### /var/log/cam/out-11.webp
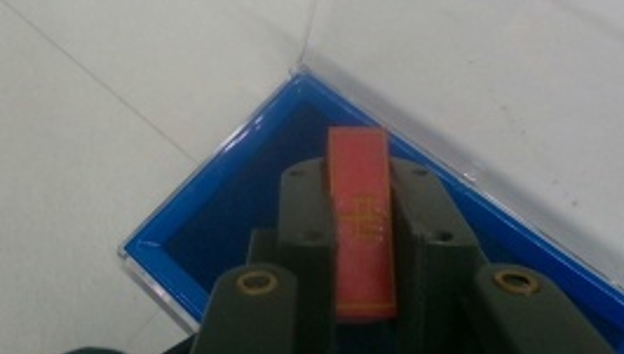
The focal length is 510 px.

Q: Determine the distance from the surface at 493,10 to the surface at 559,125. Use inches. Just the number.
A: 2.1
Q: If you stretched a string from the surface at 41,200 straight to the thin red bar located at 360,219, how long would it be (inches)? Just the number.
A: 5.4
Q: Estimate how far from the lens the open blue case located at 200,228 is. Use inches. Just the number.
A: 6.1
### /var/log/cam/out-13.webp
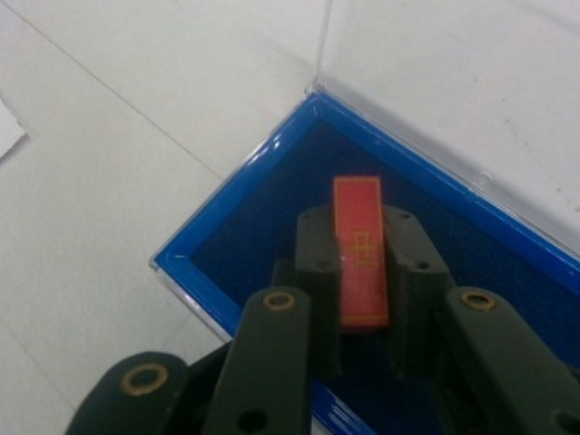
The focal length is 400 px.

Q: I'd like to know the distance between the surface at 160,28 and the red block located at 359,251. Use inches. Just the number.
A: 6.2
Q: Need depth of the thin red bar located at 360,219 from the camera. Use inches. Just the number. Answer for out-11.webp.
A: 3.6
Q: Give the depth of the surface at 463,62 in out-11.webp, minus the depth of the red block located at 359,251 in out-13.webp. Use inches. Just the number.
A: 4.0
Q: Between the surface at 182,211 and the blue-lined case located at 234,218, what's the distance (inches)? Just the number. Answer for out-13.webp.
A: 1.2
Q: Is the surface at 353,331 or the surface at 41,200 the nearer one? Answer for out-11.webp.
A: surface at 353,331
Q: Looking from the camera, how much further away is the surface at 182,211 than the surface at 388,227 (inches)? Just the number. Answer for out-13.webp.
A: 2.5
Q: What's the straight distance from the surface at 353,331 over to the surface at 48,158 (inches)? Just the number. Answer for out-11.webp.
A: 5.0
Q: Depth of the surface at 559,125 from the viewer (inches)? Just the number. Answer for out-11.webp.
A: 7.1
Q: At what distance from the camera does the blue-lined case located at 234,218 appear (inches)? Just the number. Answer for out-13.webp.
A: 5.2
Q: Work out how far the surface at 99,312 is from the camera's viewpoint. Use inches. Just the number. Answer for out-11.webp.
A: 6.4
